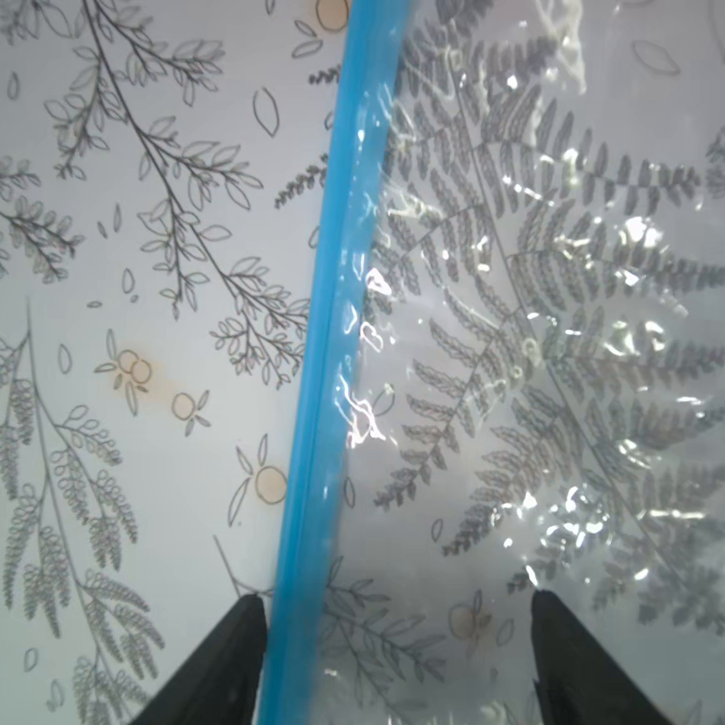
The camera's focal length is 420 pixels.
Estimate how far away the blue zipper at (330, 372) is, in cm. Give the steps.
Actual size: about 1.3 cm
Edges: (303, 369), (353, 376)
Size in pixels = sqrt((353 - 303)^2 + (376 - 369)^2) = 50 px
Distance from the camera = focal length * actual size / size in pixels = 420 * 1.3 / 50 = 10.9 cm
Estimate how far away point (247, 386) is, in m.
0.106
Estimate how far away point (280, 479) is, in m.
0.105
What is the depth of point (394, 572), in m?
0.104
